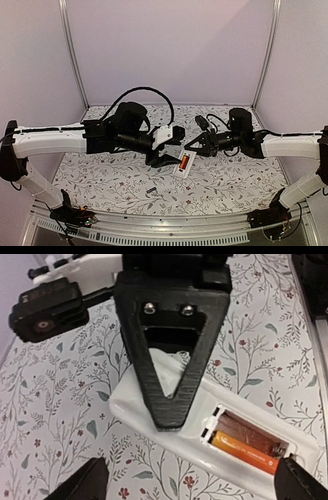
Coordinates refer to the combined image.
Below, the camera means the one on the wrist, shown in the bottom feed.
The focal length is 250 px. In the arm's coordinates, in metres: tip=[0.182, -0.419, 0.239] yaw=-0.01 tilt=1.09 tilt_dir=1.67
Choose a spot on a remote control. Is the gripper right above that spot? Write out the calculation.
Remote control: at (196, 425)
Where the gripper would land: (228, 496)
Gap right in the picture ≈ -0.002 m
Gap up in the picture ≈ 0.030 m
Picture right, in the arm's axes = (cos(yaw), sin(yaw)) = (cos(-0.01), sin(-0.01)) = (1.000, -0.010)
Picture up, in the arm's axes = (-sin(yaw), cos(yaw)) = (0.010, 1.000)
Move = gap right × picture right + gap up × picture up = -0.002 × (1.000, -0.010) + 0.030 × (0.010, 1.000) = (-0.002, 0.030) m
Goal = tip + move = (0.182, -0.419) + (-0.002, 0.030) = (0.180, -0.389) m
Distance to move = √((-0.002)² + 0.030²) = 0.030 m
Lined up (within 0.02 m)? 0.030 ≥ 0.02, so no
